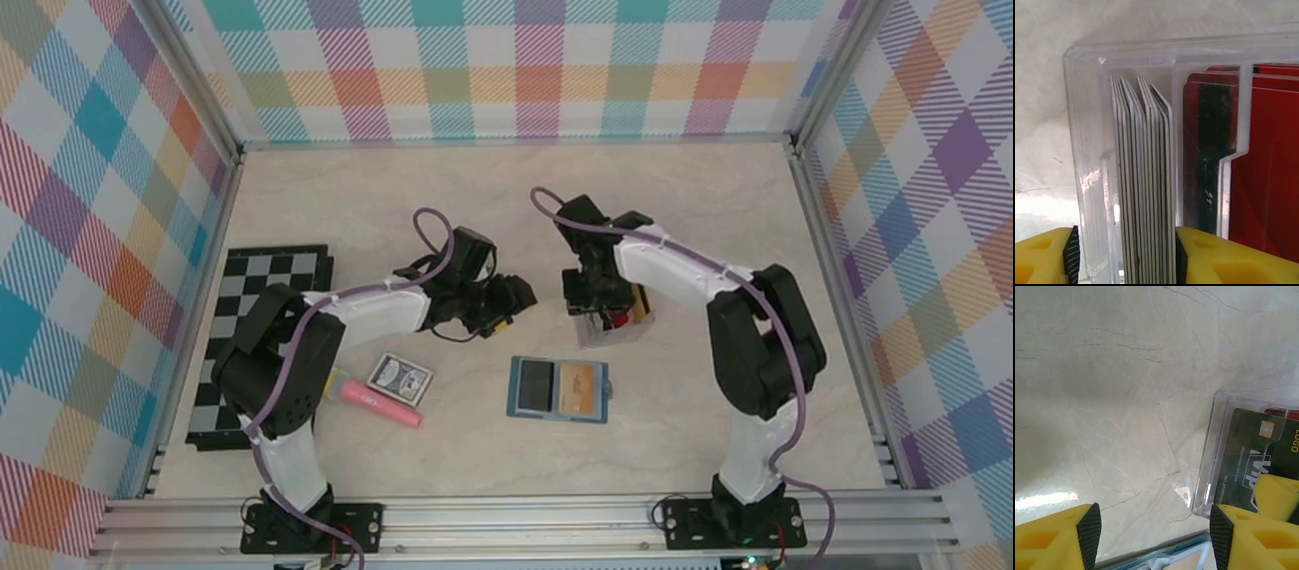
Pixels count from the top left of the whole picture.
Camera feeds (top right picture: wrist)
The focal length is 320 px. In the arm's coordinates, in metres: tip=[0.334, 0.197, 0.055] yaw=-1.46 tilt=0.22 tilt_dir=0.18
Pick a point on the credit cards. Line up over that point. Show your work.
Credit cards: pixel (1141, 187)
Where the gripper would land: (1122, 181)
Error right in the image ~ 0.005 m
Error up in the image ~ 0.023 m
Image right, in the arm's axes = (cos(yaw), sin(yaw)) = (cos(-1.46), sin(-1.46)) = (0.111, -0.994)
Image up, in the arm's axes = (-sin(yaw), cos(yaw)) = (0.994, 0.111)
Move = error right * image right + error up * image up = 0.005 * (0.111, -0.994) + 0.023 * (0.994, 0.111) = (0.023, -0.002) m
New position = tip + move = (0.334, 0.197) + (0.023, -0.002) = (0.357, 0.195) m
Distance to move = sqrt(0.023**2 + (-0.002)**2) = 0.023 m
Lined up to begin with (within 0.02 m)? 0.023 >= 0.02, so no
